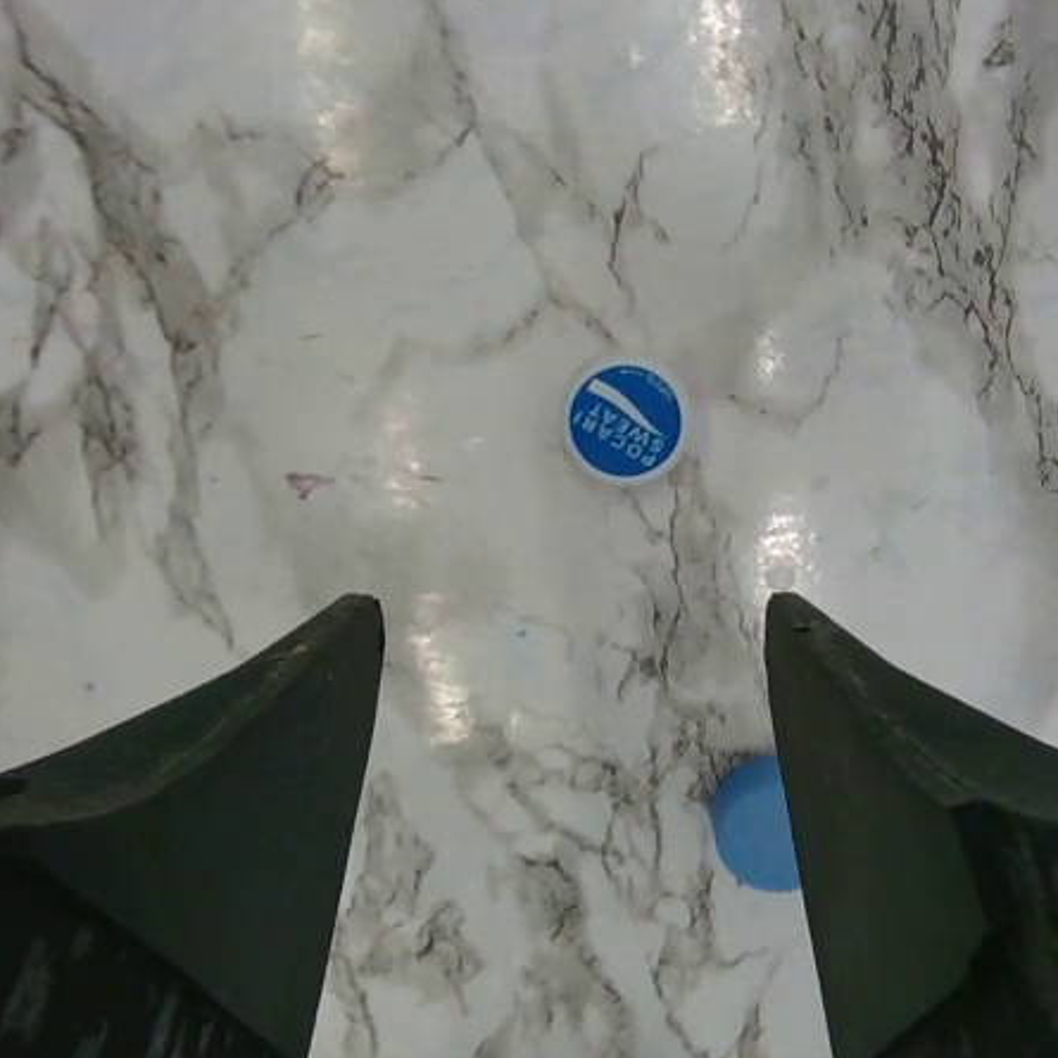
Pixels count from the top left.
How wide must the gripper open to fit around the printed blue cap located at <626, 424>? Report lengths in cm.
2.6 centimeters
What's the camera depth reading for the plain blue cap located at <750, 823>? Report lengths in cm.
23.2 centimeters
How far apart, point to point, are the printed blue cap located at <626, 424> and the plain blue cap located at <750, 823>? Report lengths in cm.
10.6 centimeters
